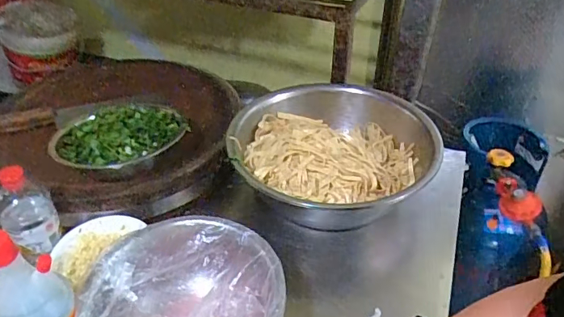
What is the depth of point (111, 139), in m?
0.76
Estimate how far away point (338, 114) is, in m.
0.77
